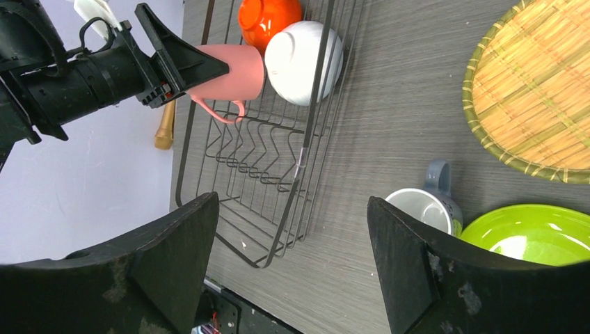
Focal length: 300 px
[request] If a hand at the photo's centre reaches for the tan woven round plate at (527, 74), does it go left or right?
[reply] Right.
[request] In a left-to-right mirrored copy of this picture, which half holds the part of the tan woven round plate at (527, 74): right or left?
[reply] Left.
